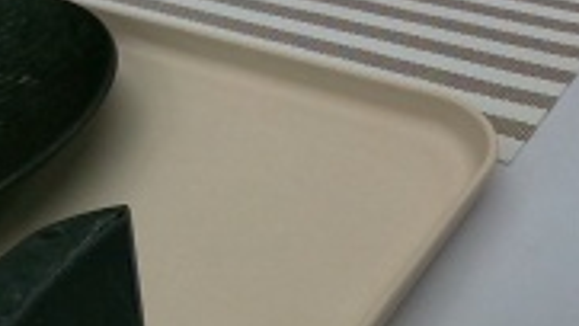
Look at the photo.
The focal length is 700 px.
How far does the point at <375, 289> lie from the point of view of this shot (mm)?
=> 186 mm
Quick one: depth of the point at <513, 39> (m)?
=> 0.298 m
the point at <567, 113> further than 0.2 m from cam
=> yep
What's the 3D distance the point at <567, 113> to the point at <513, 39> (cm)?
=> 6.1 cm
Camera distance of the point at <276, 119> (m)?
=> 0.260 m
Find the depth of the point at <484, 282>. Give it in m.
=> 0.186 m
